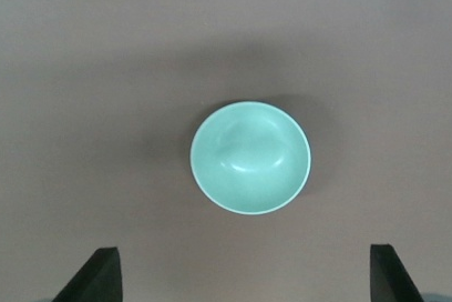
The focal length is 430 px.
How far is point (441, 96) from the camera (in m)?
0.50
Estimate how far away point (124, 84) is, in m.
0.51
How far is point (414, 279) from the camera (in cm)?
56.3
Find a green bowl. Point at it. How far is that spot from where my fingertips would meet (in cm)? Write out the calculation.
Where the fingertips would meet: at (246, 253), depth: about 16.4 cm
Green bowl: at (250, 158), depth: about 52.3 cm
Forward = object depth - fingertip depth = 52.3 - 16.4 = 35.9 cm
Right of the fingertips: about -1.8 cm
Down from the fingertips: about 1.4 cm
Total distance = sqrt(forward^2 + right^2 + down^2) = sqrt(35.9^2 + (-1.8)^2 + 1.4^2) = 36.0 cm
